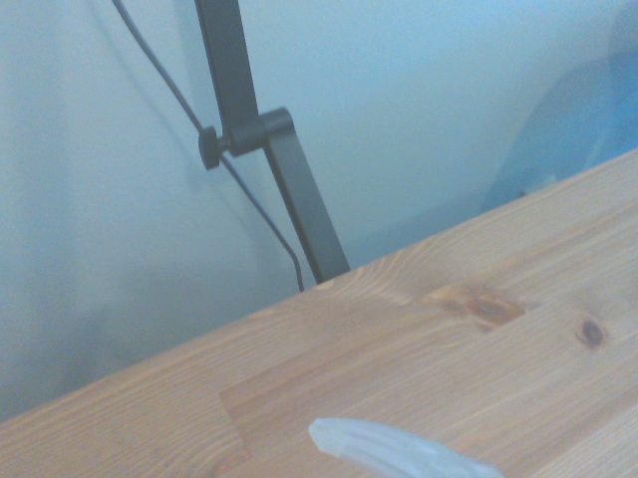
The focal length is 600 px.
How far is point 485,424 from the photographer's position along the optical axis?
339 millimetres

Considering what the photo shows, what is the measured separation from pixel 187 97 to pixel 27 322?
13.06 inches

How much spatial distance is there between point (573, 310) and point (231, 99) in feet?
0.956

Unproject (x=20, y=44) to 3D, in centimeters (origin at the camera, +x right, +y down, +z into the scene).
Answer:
(-25.0, -17.1, 51.4)

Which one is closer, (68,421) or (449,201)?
(68,421)

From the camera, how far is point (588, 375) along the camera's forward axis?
0.363m

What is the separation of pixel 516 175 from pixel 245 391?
76.1 cm

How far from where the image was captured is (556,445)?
331mm

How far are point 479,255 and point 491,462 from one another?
0.506 ft

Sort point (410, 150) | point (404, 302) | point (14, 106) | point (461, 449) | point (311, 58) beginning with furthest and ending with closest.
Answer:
point (410, 150), point (311, 58), point (14, 106), point (404, 302), point (461, 449)

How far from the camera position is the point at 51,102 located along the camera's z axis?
1.824ft

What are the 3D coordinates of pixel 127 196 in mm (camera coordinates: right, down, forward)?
(-206, -54, 660)

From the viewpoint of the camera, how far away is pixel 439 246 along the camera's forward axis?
436 mm

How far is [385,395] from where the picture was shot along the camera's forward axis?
13.77 inches

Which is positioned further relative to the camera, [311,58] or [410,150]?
[410,150]

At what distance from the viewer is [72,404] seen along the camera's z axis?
34.3cm

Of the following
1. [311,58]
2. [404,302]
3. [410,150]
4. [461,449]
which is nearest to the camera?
[461,449]

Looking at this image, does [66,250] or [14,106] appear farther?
[66,250]

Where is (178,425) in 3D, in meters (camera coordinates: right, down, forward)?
(-0.076, 0.099, 0.334)

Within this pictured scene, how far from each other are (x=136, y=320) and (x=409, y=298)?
0.489 meters

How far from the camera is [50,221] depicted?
0.637 m

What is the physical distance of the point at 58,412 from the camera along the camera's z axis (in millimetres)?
339

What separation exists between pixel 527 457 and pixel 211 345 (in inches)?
7.52
